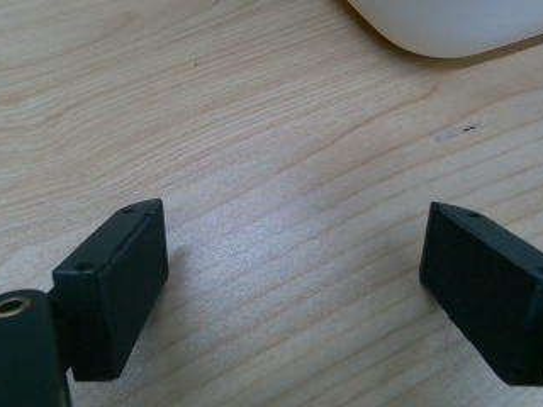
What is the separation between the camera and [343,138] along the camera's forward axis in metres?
0.131

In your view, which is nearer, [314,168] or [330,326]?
[330,326]

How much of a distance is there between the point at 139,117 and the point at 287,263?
75mm

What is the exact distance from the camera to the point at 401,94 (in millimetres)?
142

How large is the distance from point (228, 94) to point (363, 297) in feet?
0.286

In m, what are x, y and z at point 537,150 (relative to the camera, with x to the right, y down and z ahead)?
(0.093, -0.019, 0.131)

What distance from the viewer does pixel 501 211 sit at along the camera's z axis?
0.119m

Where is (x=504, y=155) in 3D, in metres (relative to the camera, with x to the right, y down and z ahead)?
(0.081, -0.017, 0.130)

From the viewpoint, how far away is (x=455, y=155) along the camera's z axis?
0.129 meters

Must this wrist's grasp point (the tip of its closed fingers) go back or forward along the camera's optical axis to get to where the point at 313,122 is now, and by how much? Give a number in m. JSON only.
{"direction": "forward", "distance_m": 0.020}

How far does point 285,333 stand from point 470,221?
0.053 metres

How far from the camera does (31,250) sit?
0.107 metres

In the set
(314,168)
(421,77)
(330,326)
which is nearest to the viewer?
(330,326)

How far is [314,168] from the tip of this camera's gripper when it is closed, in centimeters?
2.4

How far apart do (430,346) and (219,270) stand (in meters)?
0.061

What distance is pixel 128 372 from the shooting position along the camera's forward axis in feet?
0.304

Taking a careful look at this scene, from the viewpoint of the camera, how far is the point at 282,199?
0.388ft

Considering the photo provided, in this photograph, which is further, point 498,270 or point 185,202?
point 185,202

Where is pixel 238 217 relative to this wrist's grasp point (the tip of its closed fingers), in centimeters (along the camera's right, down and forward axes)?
(-1.6, -0.3, 0.1)

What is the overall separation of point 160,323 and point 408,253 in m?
0.074

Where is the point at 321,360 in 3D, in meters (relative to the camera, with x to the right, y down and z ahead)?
(0.013, 0.041, 0.096)

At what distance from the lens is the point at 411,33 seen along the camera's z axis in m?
0.138

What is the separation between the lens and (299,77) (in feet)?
0.473

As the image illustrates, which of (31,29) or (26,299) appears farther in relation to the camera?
(31,29)

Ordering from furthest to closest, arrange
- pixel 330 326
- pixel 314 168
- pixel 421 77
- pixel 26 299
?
pixel 421 77, pixel 314 168, pixel 330 326, pixel 26 299

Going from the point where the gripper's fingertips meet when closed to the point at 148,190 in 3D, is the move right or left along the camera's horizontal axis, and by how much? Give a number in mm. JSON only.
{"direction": "left", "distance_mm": 46}
